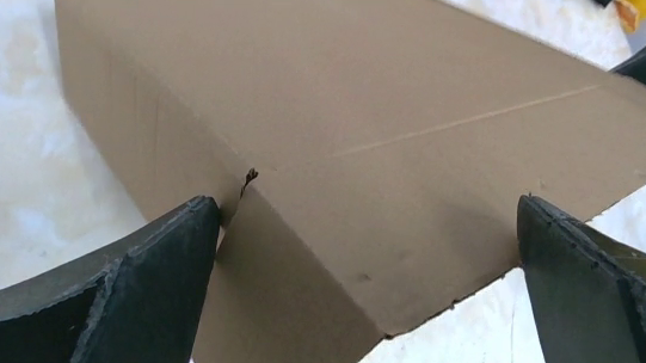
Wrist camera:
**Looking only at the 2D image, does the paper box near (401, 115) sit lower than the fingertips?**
No.

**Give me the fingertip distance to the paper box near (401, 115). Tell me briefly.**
My estimate: 0.059 meters.

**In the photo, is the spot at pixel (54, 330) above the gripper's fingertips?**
No.

